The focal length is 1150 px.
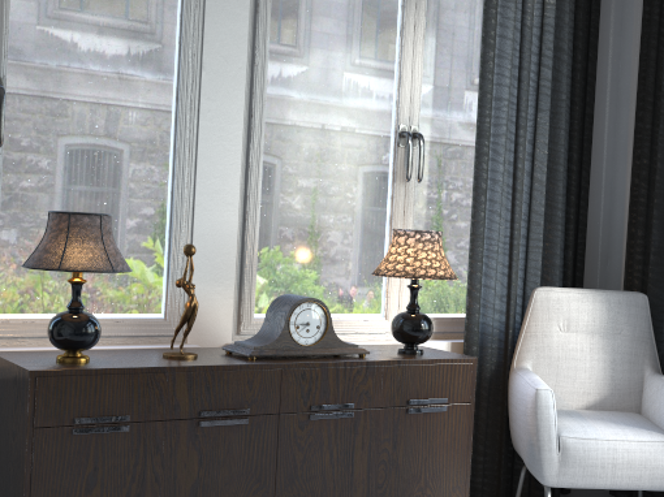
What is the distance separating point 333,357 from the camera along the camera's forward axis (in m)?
3.51

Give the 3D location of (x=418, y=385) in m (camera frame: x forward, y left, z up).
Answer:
(3.56, -0.27, -0.42)

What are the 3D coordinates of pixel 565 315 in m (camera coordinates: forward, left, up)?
(4.11, -0.84, -0.24)

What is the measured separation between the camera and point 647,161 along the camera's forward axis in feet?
14.0

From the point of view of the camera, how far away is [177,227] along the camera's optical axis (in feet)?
12.0

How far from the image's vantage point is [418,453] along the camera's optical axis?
357 centimetres

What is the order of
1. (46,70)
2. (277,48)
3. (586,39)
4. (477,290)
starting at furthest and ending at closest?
1. (586,39)
2. (477,290)
3. (277,48)
4. (46,70)

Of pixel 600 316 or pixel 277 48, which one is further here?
pixel 600 316

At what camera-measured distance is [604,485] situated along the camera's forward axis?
143 inches

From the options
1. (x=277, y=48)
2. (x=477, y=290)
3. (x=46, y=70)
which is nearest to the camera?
(x=46, y=70)

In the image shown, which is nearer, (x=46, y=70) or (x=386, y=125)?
(x=46, y=70)

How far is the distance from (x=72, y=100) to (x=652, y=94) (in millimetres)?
2107

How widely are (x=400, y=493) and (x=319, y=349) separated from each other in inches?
20.6

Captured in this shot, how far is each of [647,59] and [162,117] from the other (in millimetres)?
1852

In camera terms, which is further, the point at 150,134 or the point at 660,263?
the point at 660,263

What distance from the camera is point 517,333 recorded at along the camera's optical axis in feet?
14.0

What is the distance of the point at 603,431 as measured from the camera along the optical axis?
3662mm

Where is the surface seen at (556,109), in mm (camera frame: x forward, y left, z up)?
(4236, -835, 517)

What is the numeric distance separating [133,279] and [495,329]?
1327mm

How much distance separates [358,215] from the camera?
4.02 meters

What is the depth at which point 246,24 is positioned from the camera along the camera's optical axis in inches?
148

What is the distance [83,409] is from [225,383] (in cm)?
39

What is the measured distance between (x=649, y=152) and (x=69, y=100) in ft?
6.89
